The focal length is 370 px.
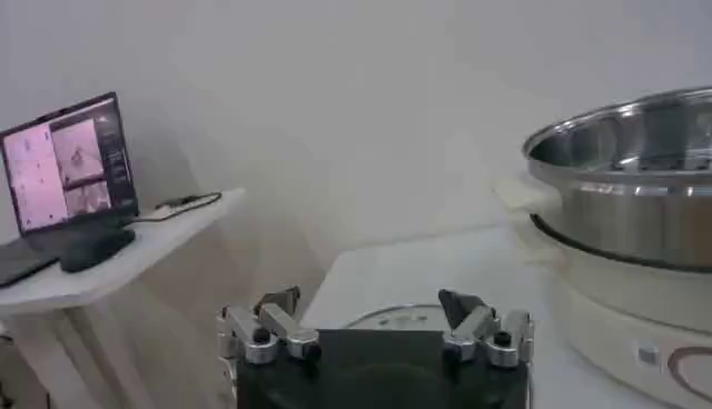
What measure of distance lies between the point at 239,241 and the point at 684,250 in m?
0.87

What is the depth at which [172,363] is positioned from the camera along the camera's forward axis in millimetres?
1199

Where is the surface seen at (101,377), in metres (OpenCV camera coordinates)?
(-0.938, 0.641, 1.355)

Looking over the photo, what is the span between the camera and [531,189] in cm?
34.7

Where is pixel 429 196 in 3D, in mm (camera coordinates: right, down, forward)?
(157, -19, 754)

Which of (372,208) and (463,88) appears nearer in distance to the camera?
(463,88)

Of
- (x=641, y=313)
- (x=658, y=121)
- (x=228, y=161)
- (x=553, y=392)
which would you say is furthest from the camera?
(x=228, y=161)

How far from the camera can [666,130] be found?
42.8cm

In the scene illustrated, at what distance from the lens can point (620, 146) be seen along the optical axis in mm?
445

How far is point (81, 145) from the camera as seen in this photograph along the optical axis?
800mm

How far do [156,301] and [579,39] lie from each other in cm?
123.5

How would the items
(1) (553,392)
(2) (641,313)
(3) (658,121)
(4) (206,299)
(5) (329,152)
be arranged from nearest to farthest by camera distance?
(2) (641,313) → (1) (553,392) → (3) (658,121) → (5) (329,152) → (4) (206,299)

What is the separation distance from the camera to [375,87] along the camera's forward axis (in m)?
0.71

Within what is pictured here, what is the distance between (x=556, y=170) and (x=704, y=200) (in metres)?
0.10

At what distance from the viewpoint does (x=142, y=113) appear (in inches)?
35.09

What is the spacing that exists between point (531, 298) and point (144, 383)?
4.457 feet

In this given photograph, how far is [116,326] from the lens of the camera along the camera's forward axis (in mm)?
1216

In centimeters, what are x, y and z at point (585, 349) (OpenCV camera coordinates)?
(23.6, 14.7, 37.1)

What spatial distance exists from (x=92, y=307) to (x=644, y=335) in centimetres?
145.9

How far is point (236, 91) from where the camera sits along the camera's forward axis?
0.80m

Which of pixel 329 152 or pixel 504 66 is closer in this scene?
pixel 504 66

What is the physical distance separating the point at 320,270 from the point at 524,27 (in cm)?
65.3
